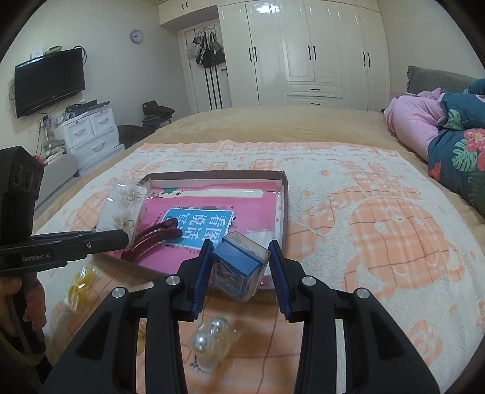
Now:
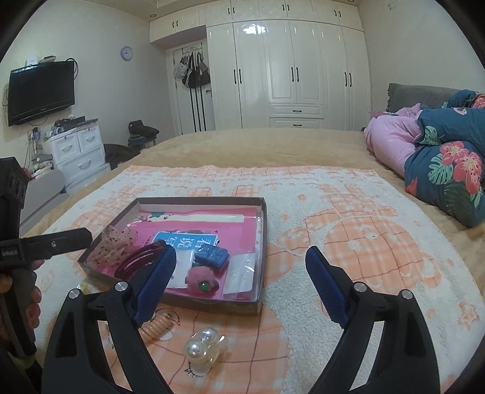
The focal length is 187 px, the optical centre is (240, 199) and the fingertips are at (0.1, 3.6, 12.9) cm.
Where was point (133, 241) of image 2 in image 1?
[142, 218]
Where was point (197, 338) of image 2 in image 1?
[205, 330]
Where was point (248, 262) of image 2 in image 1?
[265, 241]
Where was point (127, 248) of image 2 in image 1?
[136, 226]
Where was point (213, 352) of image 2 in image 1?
[223, 346]
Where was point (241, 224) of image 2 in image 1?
[260, 199]
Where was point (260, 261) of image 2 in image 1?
[280, 241]
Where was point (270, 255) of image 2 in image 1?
[291, 234]
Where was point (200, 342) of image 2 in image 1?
[208, 335]
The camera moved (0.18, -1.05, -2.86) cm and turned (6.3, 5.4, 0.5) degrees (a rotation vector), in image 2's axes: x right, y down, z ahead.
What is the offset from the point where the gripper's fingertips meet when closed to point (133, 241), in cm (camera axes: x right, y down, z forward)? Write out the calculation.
In image 1: (142, 218)
Lens distortion: too large to triangulate
Estimated depth ≈ 28.8 cm
Right of the camera ≈ -19.1 cm
Down from the camera ≈ 7.5 cm
From the fingertips = (right, down, depth) - fingertips = (-19.1, 7.5, 28.8) - (0.1, 3.6, 12.9) = (-19.2, 3.9, 15.9) cm
Between the fingers? no
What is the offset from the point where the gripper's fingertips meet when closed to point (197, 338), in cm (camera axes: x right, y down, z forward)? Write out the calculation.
In image 1: (205, 330)
Lens distortion: too large to triangulate
Estimated depth ≈ 14.0 cm
Right of the camera ≈ -4.2 cm
Down from the camera ≈ 13.5 cm
From the fingertips = (right, down, depth) - fingertips = (-4.2, 13.5, 14.0) - (0.1, 3.6, 12.9) = (-4.3, 9.9, 1.1) cm
Between the fingers? no
